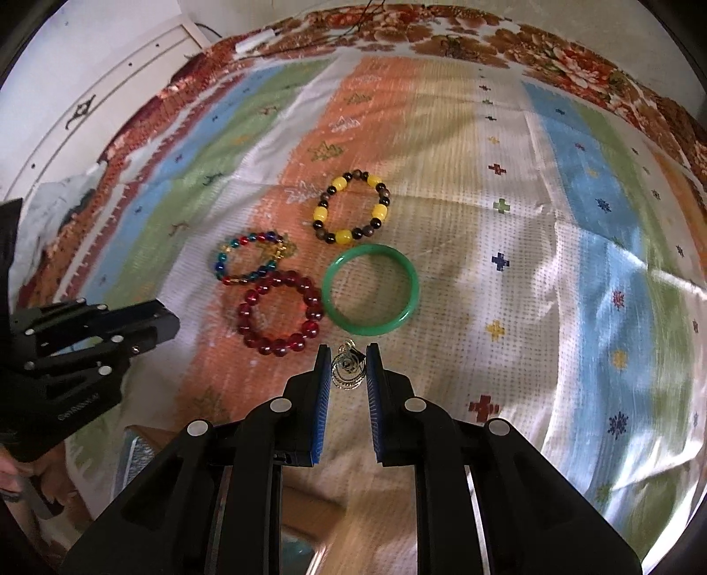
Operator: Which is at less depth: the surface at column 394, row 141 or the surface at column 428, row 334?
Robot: In this photo, of the surface at column 394, row 141 and the surface at column 428, row 334, the one closer to the camera is the surface at column 428, row 334.
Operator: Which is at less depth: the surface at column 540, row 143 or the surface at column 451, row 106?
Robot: In this photo, of the surface at column 540, row 143 and the surface at column 451, row 106, the one closer to the camera is the surface at column 540, row 143.
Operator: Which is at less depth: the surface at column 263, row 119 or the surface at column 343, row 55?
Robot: In this photo, of the surface at column 263, row 119 and the surface at column 343, row 55, the one closer to the camera is the surface at column 263, row 119.
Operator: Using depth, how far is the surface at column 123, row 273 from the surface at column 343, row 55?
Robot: The vector from the surface at column 123, row 273 to the surface at column 343, row 55 has a length of 57.4cm.
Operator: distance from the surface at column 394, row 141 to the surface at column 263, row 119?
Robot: The 3D distance between the surface at column 394, row 141 and the surface at column 263, row 119 comes to 21.6cm.
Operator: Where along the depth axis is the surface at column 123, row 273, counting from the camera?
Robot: The distance between the lens and the surface at column 123, row 273 is 25.4cm.
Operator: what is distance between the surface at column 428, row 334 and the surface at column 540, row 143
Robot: Straight-line distance, the surface at column 428, row 334 to the surface at column 540, row 143: 29.1cm.
